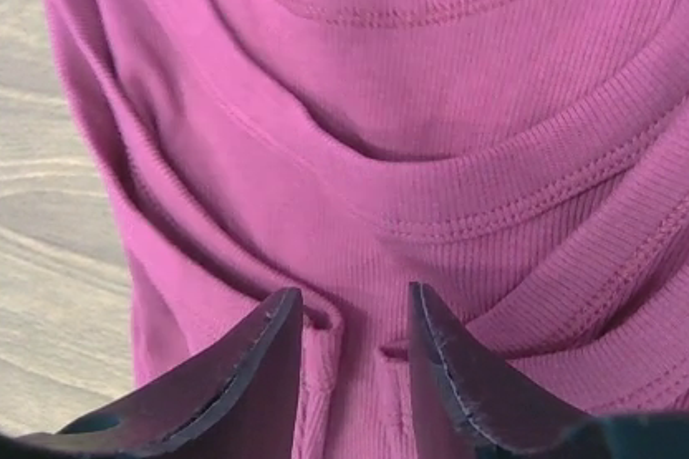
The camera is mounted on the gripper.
Q: Relative to the gripper, how far over to the left or right is the red ribbed cloth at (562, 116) (cm)? Reply in plain English.
A: Something like 4.9 centimeters right.
Q: Quick check: fingertips to the red ribbed cloth, along the approach axis, how far (cm)? Reply in plain English.
A: 3.6 centimeters along the approach axis.
